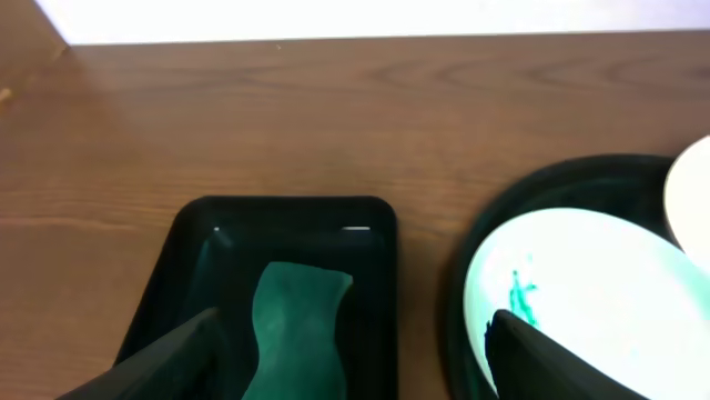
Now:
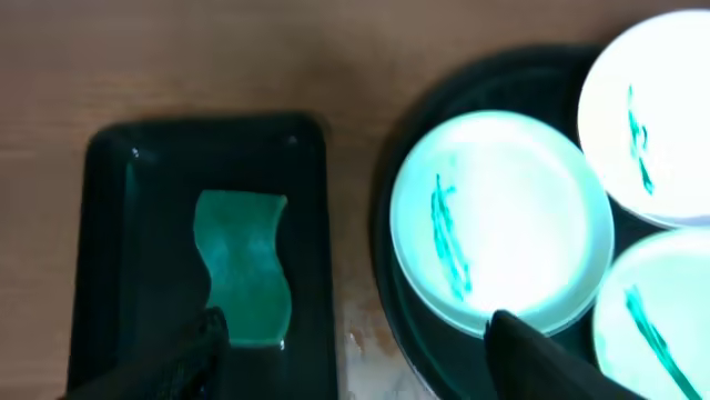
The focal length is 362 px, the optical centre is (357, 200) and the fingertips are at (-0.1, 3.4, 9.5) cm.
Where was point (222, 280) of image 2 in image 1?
[272, 357]
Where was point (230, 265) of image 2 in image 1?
[284, 341]
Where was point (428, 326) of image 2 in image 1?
out of view
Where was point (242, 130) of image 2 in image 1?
[316, 211]
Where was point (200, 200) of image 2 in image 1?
[265, 271]
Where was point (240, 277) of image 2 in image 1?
[293, 356]
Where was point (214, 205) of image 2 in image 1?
[279, 275]
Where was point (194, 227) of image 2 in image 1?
[254, 298]
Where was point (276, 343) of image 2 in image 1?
out of view
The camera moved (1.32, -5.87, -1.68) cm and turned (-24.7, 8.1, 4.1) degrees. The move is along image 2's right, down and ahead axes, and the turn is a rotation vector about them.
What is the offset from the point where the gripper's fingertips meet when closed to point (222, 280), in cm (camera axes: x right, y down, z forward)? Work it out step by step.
Same point in image 1: (272, 357)
Lens distortion: small
With the camera's turn undone = (272, 357) rotated by (24.7, -8.1, -4.1) degrees = (231, 202)
Parallax in y = 202 - 280 = -78 px
Pixels from centre = 202 - 200 = 2 px
Depth = (focal length * move down - pixels from centre * move ahead) / parallax = (362 * (-5.87) - 2 * (-1.68)) / (-78) = (-2124.94 - (-3.36)) / (-78) = -2121.58 / (-78) = 27.2 cm
Right of the camera = (x - centre x) * depth / focal length = (222 - 357) * 27.2 / 362 = -10.1 cm
Down from the camera = (y - centre y) * depth / focal length = (280 - 200) * 27.2 / 362 = 6.0 cm
From the fingertips = (right, down, depth) - fingertips = (-10.1, 6.0, 27.2) - (-0.1, 3.4, 9.5) = (-10.0, 2.6, 17.7) cm
Between the fingers? no
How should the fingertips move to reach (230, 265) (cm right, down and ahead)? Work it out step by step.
Same point in image 1: (284, 341)
Lens distortion: small
With the camera's turn undone = (284, 341) rotated by (24.7, -8.1, -4.1) degrees = (240, 187)
Parallax in y = 187 - 265 = -78 px
Pixels from centre = 187 - 200 = -13 px
Depth = (focal length * move down - pixels from centre * move ahead) / parallax = (362 * (-5.87) - (-13) * (-1.68)) / (-78) = (-2124.94 - 21.84) / (-78) = -2146.78 / (-78) = 27.5 cm
Right of the camera = (x - centre x) * depth / focal length = (230 - 357) * 27.5 / 362 = -9.6 cm
Down from the camera = (y - centre y) * depth / focal length = (265 - 200) * 27.5 / 362 = 4.9 cm
From the fingertips = (right, down, depth) - fingertips = (-9.6, 4.9, 27.5) - (-0.1, 3.4, 9.5) = (-9.5, 1.5, 18.0) cm
Between the fingers? no
